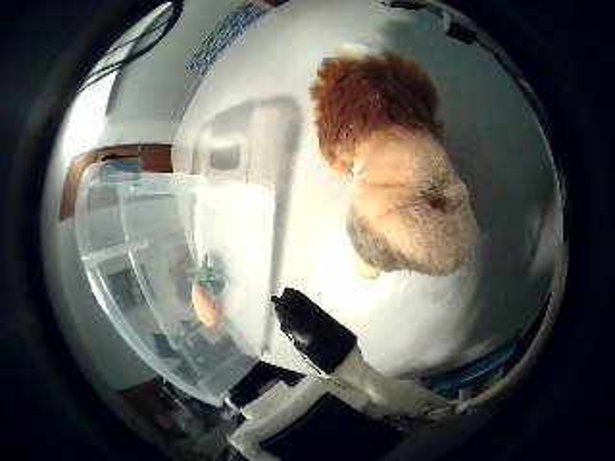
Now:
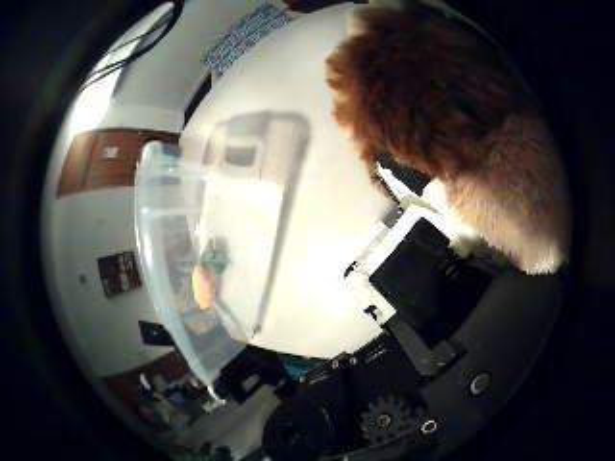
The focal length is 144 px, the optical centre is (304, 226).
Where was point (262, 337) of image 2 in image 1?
[271, 354]
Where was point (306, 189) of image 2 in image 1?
[301, 188]
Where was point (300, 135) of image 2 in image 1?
[290, 123]
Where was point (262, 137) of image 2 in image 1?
[245, 132]
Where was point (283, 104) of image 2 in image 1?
[266, 91]
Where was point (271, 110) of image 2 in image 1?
[254, 100]
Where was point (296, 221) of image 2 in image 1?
[294, 230]
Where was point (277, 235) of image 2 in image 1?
[274, 246]
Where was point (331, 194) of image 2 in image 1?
[334, 193]
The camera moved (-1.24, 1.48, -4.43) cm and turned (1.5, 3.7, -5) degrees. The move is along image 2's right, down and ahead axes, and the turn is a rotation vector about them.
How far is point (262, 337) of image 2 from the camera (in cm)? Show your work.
Same point in image 1: (271, 354)
Lens distortion: too large to triangulate
Estimated depth ≈ 31.0 cm
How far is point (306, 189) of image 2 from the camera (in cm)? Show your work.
Same point in image 1: (301, 188)
Lens distortion: small
Corrected for the turn = (301, 188) rotated by (-1.5, -3.7, 5) degrees = (295, 191)
Parallax in x = 295 - 306 = -11 px
Pixels from centre = 295 - 304 = -9 px
Depth = (focal length × move right - pixels from centre × move ahead) / parallax = (144 × (-1.24) - (-9) × (-4.43)) / (-11) = (-178.56 - 39.87) / (-11) = -218.43 / (-11) = 19.9 cm
